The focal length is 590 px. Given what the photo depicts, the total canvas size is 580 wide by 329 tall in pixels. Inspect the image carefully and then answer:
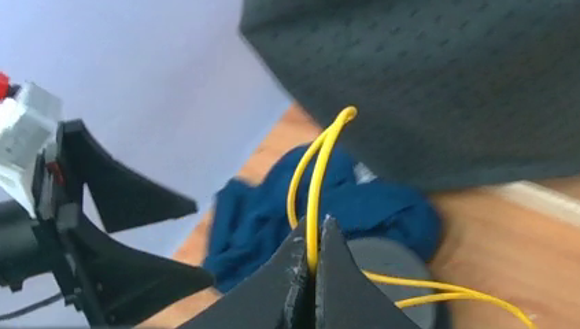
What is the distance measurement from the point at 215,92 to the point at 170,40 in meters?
0.13

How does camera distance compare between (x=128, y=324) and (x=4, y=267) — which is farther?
(x=128, y=324)

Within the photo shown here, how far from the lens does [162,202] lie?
19.79 inches

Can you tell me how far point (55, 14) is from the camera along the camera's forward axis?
0.87m

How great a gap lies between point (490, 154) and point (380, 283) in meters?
0.20

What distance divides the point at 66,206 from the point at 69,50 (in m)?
0.58

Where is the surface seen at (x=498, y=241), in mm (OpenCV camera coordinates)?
(256, 95, 703)

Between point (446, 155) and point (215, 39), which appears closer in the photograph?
point (446, 155)

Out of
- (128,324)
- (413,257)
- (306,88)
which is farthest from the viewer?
(413,257)

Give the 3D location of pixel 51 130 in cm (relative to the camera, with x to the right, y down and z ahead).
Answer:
(-14.6, -2.1, 37.6)

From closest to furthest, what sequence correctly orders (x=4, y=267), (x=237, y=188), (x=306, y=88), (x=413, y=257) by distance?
(x=4, y=267), (x=306, y=88), (x=413, y=257), (x=237, y=188)

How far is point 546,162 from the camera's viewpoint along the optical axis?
65.5 cm

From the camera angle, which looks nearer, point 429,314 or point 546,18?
point 546,18

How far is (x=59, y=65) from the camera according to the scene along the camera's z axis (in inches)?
35.06

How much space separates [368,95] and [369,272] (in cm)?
22.0

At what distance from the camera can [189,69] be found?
1022 millimetres

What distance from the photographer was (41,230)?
38.0 centimetres

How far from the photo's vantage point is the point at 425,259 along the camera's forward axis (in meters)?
0.72

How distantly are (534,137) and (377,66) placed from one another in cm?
20.2

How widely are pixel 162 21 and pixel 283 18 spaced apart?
0.48 metres

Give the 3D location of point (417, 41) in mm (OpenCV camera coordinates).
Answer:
(114, -109, 514)

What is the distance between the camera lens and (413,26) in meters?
0.51

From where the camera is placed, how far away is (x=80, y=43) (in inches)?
35.48
